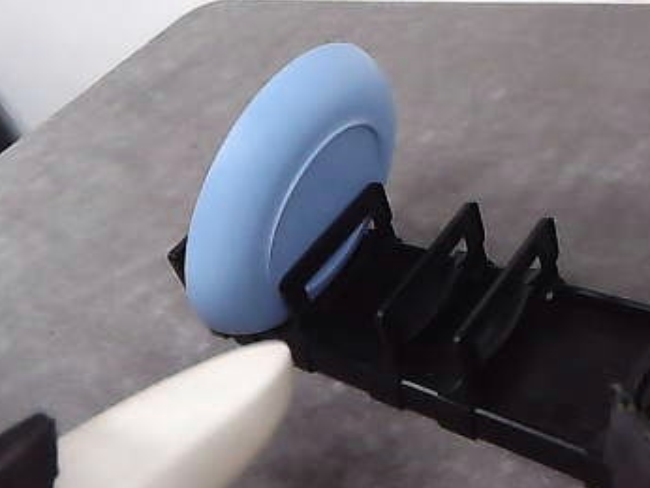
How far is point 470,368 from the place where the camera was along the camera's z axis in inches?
18.13

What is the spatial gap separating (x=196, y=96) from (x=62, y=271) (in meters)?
0.274

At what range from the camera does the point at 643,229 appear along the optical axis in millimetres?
560

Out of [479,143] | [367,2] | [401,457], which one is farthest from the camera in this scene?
[367,2]

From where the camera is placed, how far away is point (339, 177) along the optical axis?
0.524 meters

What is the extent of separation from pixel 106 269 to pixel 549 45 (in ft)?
1.455

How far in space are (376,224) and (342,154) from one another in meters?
0.084

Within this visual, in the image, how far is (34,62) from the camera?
154.1 cm

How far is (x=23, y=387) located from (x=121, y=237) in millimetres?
169

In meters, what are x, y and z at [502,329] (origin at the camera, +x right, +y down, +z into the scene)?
(0.102, 0.049, 0.489)

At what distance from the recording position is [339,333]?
21.87 inches

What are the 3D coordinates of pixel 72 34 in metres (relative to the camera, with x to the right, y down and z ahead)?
(-0.414, -0.344, 1.398)

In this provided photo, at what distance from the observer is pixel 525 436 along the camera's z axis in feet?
1.480

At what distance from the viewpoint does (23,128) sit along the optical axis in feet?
5.783

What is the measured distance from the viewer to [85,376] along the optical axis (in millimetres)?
633

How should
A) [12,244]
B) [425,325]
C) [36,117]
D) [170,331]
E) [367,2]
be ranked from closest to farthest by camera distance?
[425,325] < [170,331] < [12,244] < [367,2] < [36,117]

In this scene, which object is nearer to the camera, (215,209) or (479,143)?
(215,209)

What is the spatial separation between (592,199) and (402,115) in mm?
221

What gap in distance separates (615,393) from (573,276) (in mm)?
113

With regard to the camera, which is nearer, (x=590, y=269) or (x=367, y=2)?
(x=590, y=269)

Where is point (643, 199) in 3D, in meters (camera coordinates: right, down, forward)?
(0.219, -0.030, 0.582)

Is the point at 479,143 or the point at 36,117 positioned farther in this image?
the point at 36,117

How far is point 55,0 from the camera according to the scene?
4.470 ft
